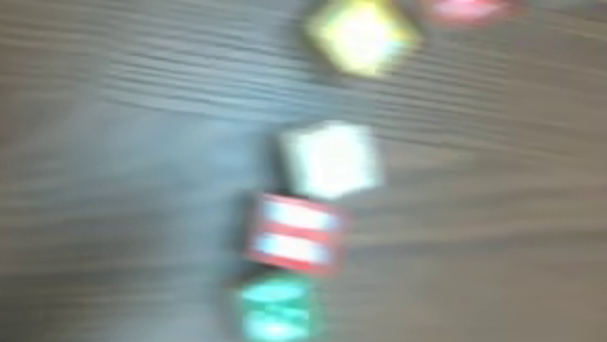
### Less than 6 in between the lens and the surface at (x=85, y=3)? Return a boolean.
False

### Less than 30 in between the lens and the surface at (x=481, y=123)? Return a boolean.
True

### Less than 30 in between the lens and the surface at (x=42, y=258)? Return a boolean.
True

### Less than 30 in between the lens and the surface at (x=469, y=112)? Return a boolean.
True

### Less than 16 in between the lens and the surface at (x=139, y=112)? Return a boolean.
True

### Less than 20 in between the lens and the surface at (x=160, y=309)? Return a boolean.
True

